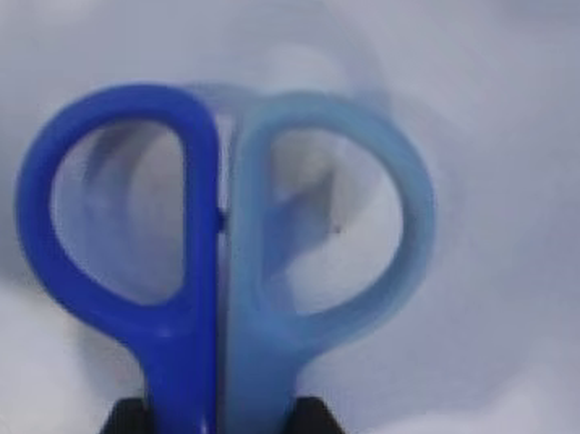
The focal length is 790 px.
**Question:** Quick one: depth of the spot at pixel (104, 59) in centimetres? Reply in plain English.
**Answer:** Around 10.9 cm.

**Question:** The spot at pixel (365, 366) vs the spot at pixel (157, 344), which is nearer the lens? Reply in plain English.
**Answer:** The spot at pixel (157, 344), it seems.

**Question:** distance from the blue scissors at (222, 318) to the spot at pixel (104, 59) in centimetres? Reply in plain English.
**Answer:** That's roughly 3.9 cm.

**Question:** Estimate the camera's range to the blue scissors at (222, 318). (in centimetres) Reply in plain English.
**Answer:** Depth: 10.9 cm.

